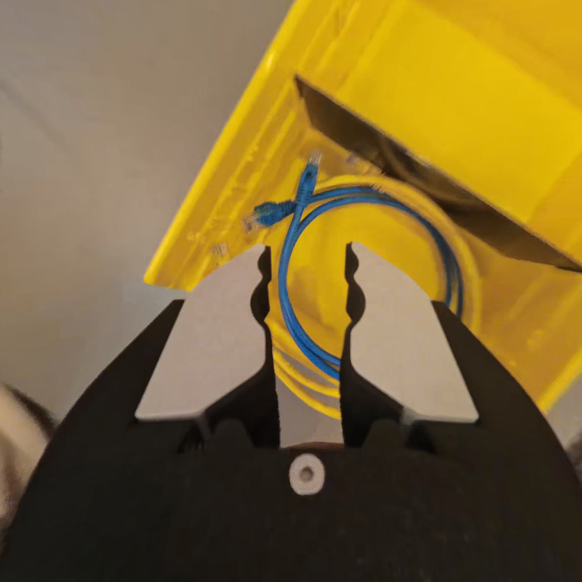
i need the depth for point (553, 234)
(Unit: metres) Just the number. 0.192
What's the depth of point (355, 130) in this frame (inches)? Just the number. 7.0
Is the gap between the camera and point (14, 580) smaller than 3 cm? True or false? False.
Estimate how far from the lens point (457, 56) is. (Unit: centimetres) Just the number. 20.3
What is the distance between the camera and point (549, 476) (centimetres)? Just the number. 5.2
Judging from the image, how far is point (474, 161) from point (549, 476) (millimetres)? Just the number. 234
